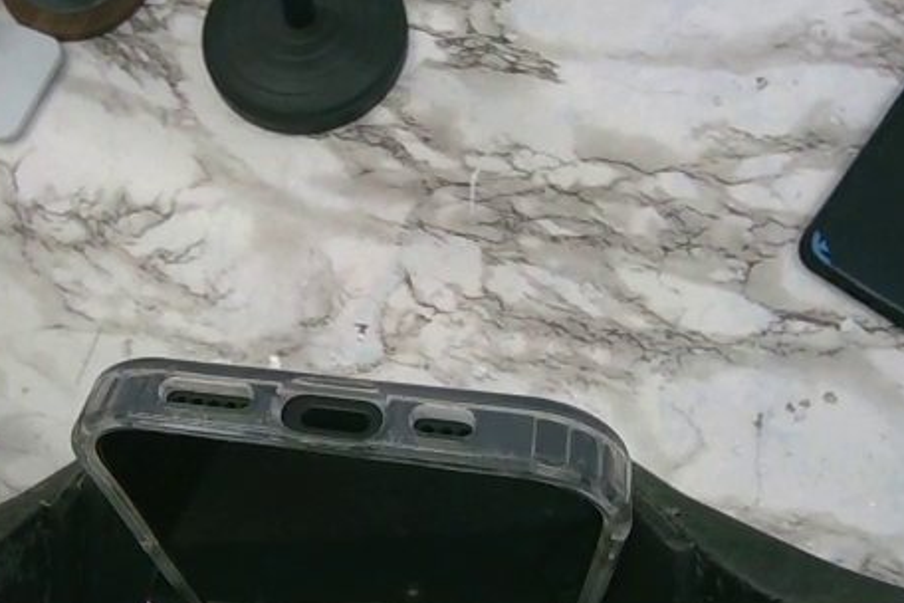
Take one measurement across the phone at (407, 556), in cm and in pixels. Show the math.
Physical size ≈ 7.4 cm
Opposite edges: (125, 521), (607, 581)
Size in the image = √((607 - 125)² + (581 - 521)²) = 486 px
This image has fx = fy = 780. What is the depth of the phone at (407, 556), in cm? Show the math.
Distance = focal length × physical size / size in the image = 780 × 7.4 / 486 = 11.9 cm
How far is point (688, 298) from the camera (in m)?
0.379
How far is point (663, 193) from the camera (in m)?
0.392
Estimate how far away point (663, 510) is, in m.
0.100
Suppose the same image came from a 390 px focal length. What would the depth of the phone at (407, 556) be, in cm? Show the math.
Distance = focal length × physical size / size in the image = 390 × 7.4 / 486 = 5.9 cm
